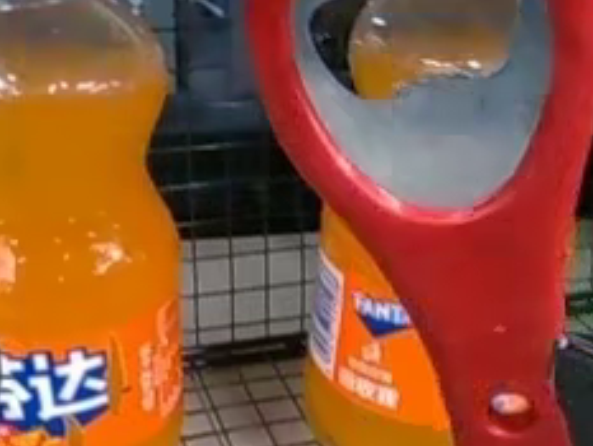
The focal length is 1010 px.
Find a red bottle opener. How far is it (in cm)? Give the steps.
Pixel: (451, 182)
Opposite edges: (291, 159), (586, 159)
Apparent size = 586 - 291 = 295 px
True size: about 3.9 cm
Depth = focal length * true size / apparent size = 1010 * 3.9 / 295 = 13.4 cm
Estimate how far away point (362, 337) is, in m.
0.259
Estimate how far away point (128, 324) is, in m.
0.235
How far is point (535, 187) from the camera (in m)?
0.130
